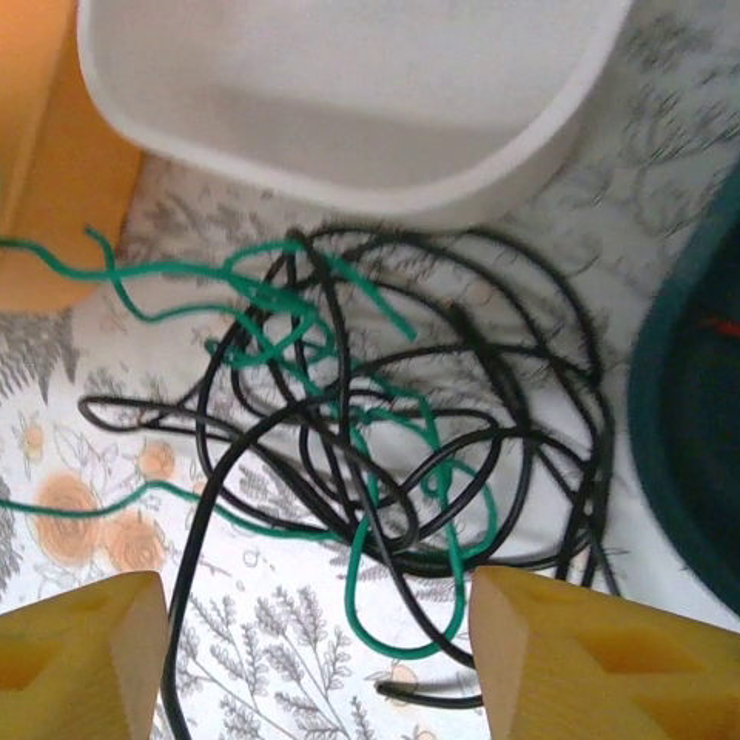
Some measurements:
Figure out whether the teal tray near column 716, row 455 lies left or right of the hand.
right
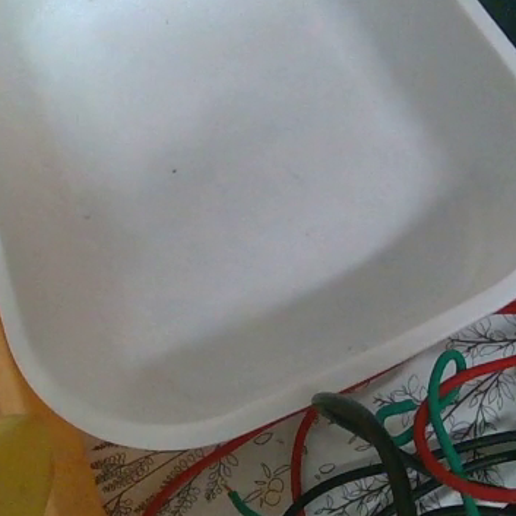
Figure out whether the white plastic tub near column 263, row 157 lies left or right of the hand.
left
